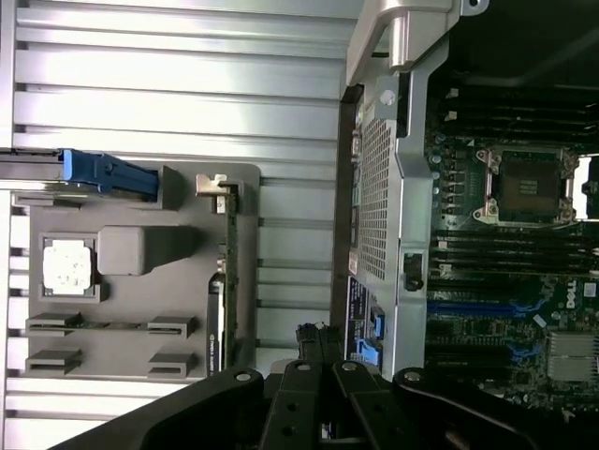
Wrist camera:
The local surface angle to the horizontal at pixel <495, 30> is 82°.
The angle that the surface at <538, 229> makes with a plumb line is 89°.
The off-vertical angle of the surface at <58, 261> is 88°.
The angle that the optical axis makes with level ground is 89°.
